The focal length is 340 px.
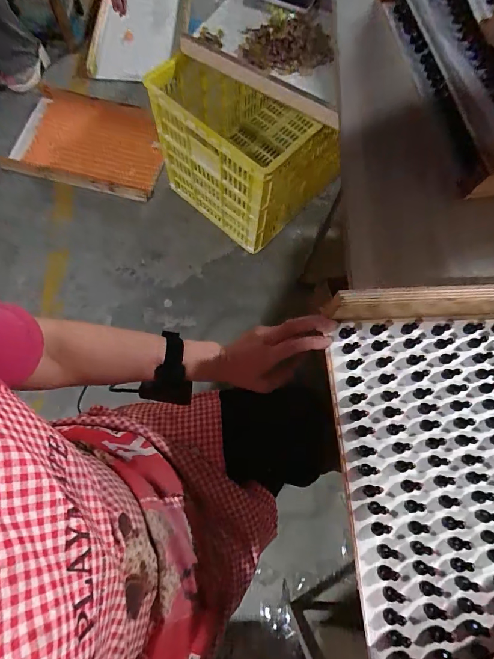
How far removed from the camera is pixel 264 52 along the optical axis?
3.082 ft

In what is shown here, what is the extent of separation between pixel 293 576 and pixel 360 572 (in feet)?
2.46

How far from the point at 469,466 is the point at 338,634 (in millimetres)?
824

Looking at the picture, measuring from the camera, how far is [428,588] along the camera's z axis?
0.969ft

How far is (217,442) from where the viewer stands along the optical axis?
18.74 inches

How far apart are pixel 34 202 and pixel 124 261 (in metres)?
0.37

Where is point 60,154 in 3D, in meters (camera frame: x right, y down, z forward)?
(-0.660, -0.610, 1.213)

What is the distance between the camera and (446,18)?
0.47 metres

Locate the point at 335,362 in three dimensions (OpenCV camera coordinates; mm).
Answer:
(92, 36, 363)

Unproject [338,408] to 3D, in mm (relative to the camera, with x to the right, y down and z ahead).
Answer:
(92, 82, 349)

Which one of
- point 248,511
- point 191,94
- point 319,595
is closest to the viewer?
point 248,511

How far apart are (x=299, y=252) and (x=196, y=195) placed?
39.9cm

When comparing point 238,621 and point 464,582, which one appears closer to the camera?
point 464,582

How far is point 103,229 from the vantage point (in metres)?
1.15

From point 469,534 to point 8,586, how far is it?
0.37 m

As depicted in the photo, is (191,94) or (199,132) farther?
(191,94)

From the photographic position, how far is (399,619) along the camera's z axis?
28.3 cm

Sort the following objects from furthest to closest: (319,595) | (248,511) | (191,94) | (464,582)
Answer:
(191,94) > (319,595) > (248,511) > (464,582)

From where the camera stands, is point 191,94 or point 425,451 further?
point 191,94

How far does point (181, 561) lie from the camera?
36.2 centimetres

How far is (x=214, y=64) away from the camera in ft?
2.95

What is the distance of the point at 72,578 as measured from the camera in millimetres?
204

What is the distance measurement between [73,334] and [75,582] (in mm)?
234
